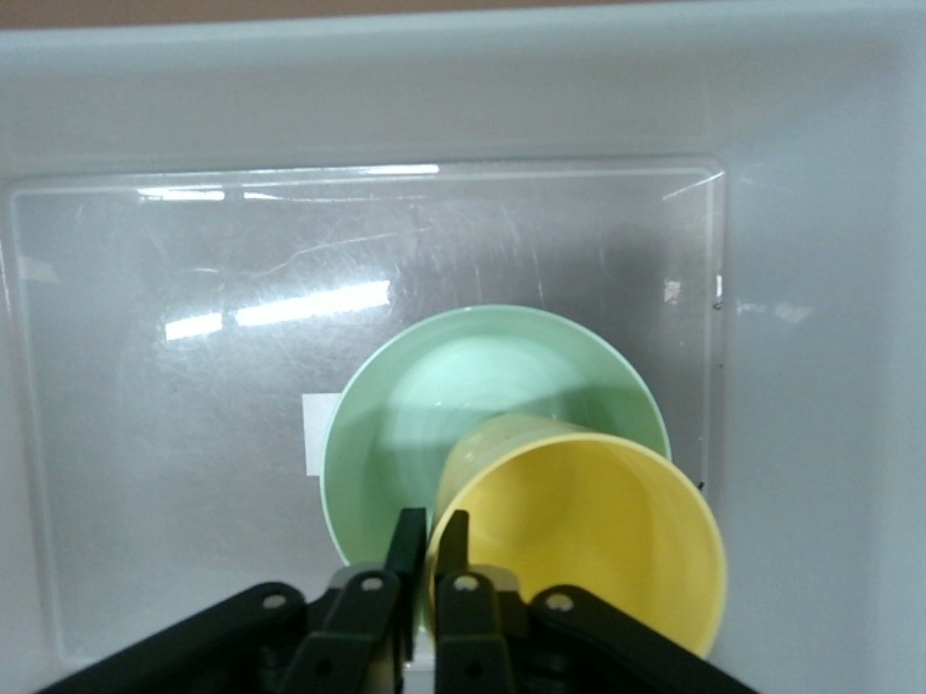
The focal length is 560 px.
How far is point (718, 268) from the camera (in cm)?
22.9
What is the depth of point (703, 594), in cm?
15.2
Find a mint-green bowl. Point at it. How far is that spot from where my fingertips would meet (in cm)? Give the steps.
Where the fingertips would meet: pixel (432, 565), depth ≈ 16.4 cm
Mint-green bowl: pixel (465, 367), depth ≈ 22.4 cm
Ahead = object depth - fingertip depth = 22.4 - 16.4 = 6.0 cm
Right of the fingertips ≈ 0.9 cm
Down from the fingertips ≈ -5.6 cm
Straight-line distance = √(ahead² + right² + down²) = √(6.0² + 0.9² + (-5.6)²) = 8.3 cm
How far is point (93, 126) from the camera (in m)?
0.179
